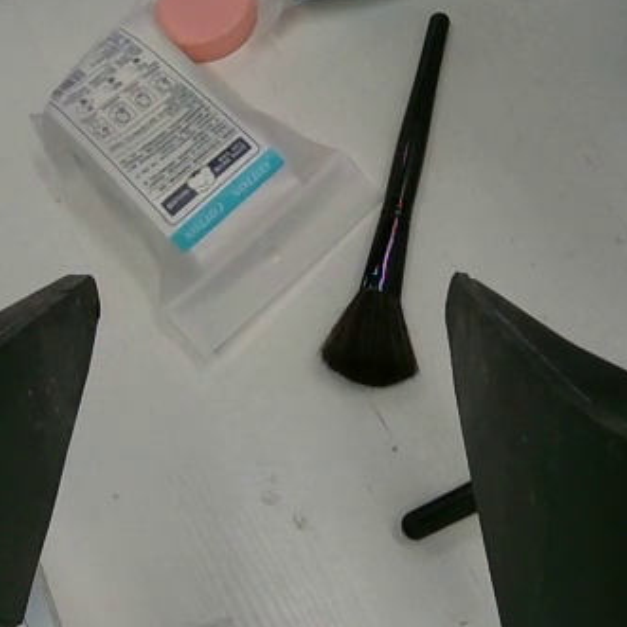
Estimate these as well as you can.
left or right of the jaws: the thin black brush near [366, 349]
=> Right, as far as I can tell.
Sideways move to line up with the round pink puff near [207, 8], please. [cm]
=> About 4.6cm to the left.
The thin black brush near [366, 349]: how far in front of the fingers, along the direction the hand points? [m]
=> That'd be 0.072m.
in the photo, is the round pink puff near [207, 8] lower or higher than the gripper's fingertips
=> The round pink puff near [207, 8] is higher in the photo.
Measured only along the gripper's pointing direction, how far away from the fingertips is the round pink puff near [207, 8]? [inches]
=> 10.1in or so.
